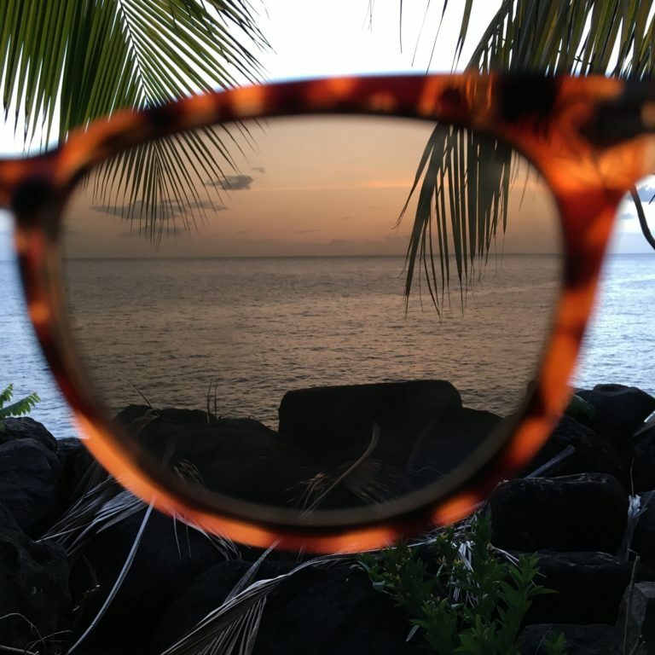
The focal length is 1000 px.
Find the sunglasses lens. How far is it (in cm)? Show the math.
Location: (312, 308)
Edges: (70, 311), (554, 301)
Apparent size = sqrt((554 - 70)^2 + (311 - 301)^2) = 484 px
Real size: about 5.3 cm
Distance = focal length * real size / apparent size = 1000 * 5.3 / 484 = 11.0 cm
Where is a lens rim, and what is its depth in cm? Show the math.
Location: (338, 99)
Edges: (35, 321), (611, 223)
Apparent size = sqrt((611 - 35)^2 + (321 - 223)^2) = 584 px
Real size: about 5.6 cm
Distance = focal length * real size / apparent size = 1000 * 5.6 / 584 = 9.6 cm
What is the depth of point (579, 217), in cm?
9.2
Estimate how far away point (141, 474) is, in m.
0.11
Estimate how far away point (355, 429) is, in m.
0.12
